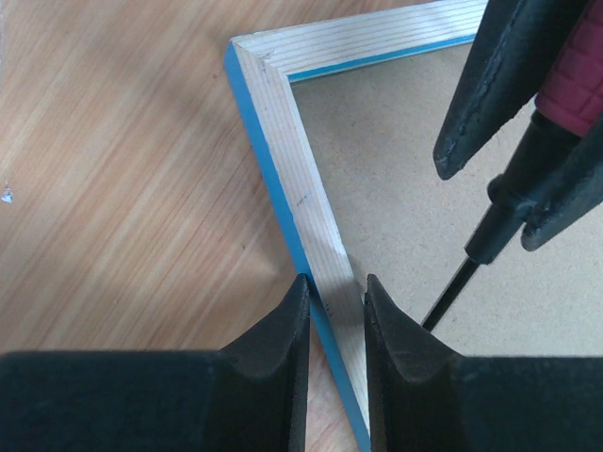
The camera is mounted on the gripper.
larger camera distance the spot at pixel column 494, row 185 or the spot at pixel column 229, row 77 = The spot at pixel column 229, row 77
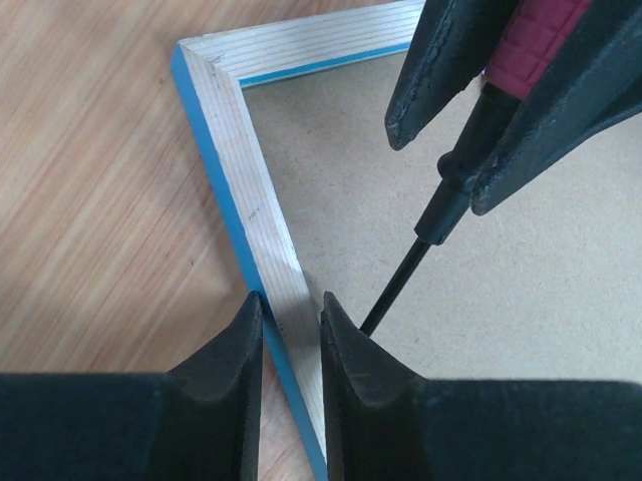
larger camera distance the spot at pixel column 368, row 81 or the spot at pixel column 504, row 141 = The spot at pixel column 368, row 81
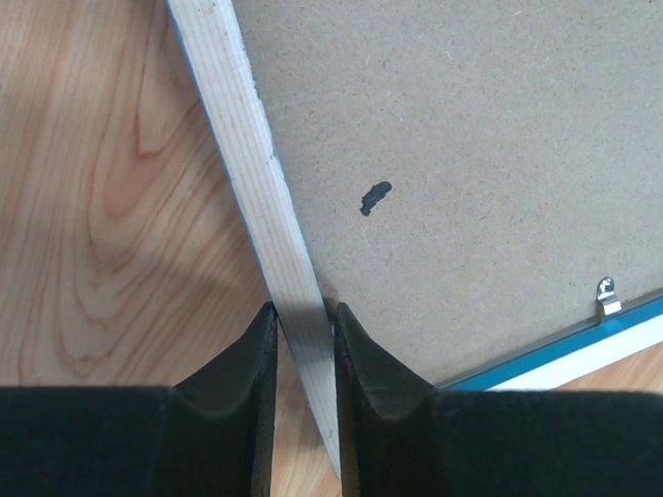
larger camera distance the spot at pixel column 618, row 316 or the spot at pixel column 226, row 125 = The spot at pixel column 618, row 316
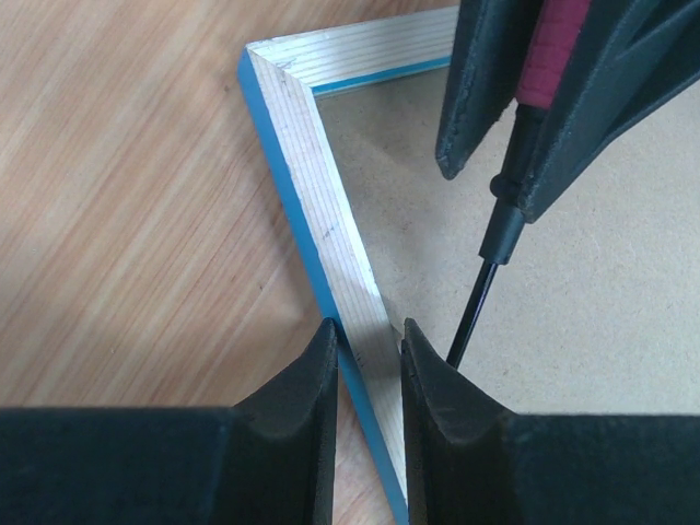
larger camera distance the spot at pixel column 494, row 27 or the spot at pixel column 263, row 369 = The spot at pixel column 263, row 369
